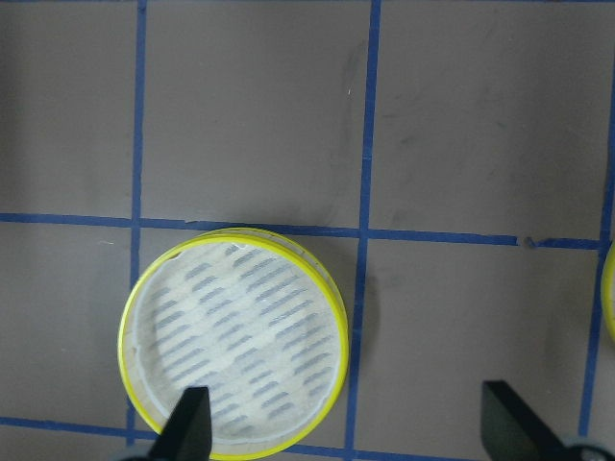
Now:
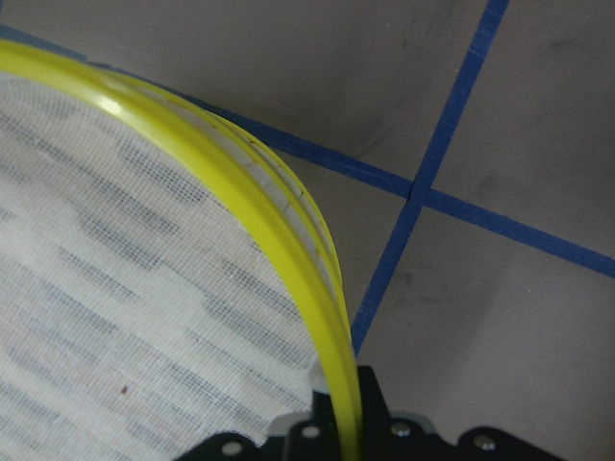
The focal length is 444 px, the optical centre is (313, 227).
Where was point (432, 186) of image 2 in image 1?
[369, 227]
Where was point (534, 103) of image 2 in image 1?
[404, 171]
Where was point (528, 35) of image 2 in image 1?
[388, 141]
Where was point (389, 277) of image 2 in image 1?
[364, 280]
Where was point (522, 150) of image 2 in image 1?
[407, 195]
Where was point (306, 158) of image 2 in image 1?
[301, 234]
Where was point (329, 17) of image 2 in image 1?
[290, 165]
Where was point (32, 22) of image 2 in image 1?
[155, 212]
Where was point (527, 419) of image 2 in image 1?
[470, 337]
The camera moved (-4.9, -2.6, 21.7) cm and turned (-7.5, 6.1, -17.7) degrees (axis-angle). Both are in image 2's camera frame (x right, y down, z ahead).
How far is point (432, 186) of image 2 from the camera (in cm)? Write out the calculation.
Same point in image 1: (369, 227)
Lens distortion: small
Corrected for the turn = (369, 227) rotated by (7.5, -6.1, 17.7) degrees = (329, 179)
Parallax in x = 329 - 432 = -103 px
Pixels from centre = 329 - 313 = 16 px
Depth = (focal length * move right - pixels from centre * move ahead) / parallax = (444 * (-4.9) - 16 * 21.7) / (-103) = (-2175.6 - 347.2) / (-103) = -2522.8 / (-103) = 24.5 cm
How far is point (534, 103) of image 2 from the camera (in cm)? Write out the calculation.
Same point in image 1: (404, 171)
Lens distortion: small
Corrected for the turn = (404, 171) rotated by (7.5, -6.1, 17.7) degrees = (379, 137)
Parallax in x = 379 - 534 = -155 px
Pixels from centre = 379 - 313 = 66 px
Depth = (focal length * move right - pixels from centre * move ahead) / parallax = (444 * (-4.9) - 66 * 21.7) / (-155) = (-2175.6 - 1432.2) / (-155) = -3607.8 / (-155) = 23.3 cm
